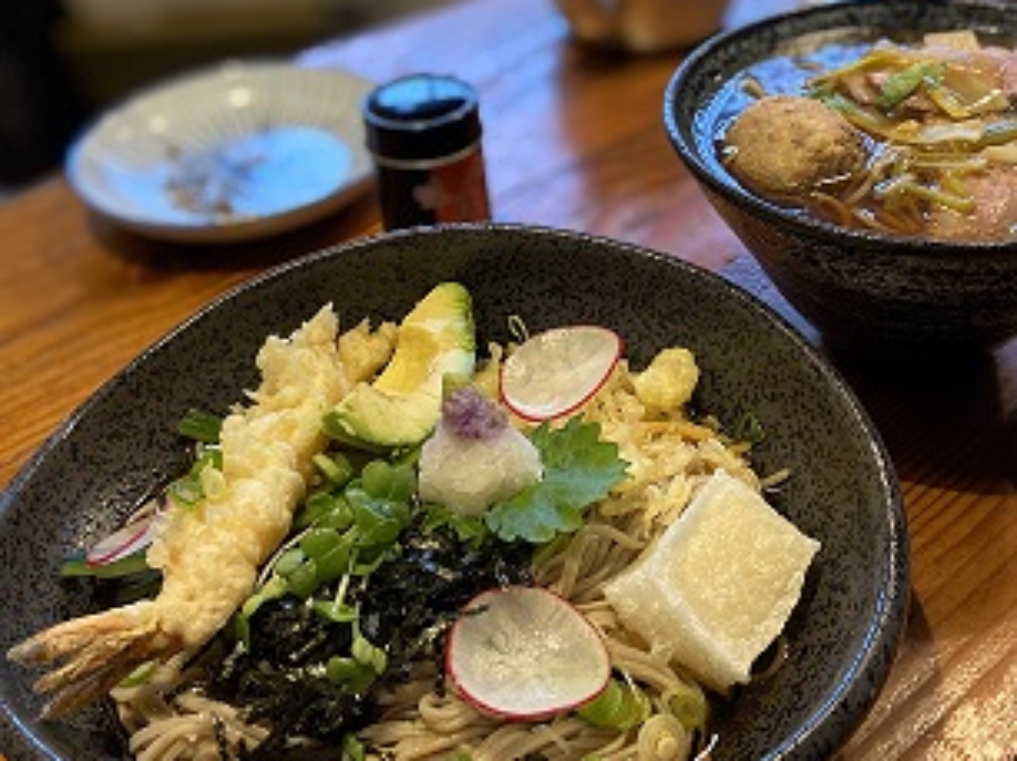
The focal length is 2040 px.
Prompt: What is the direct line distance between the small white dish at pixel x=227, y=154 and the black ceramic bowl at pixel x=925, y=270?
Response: 40.3 cm.

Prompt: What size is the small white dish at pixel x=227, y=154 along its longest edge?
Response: 14.2 cm.

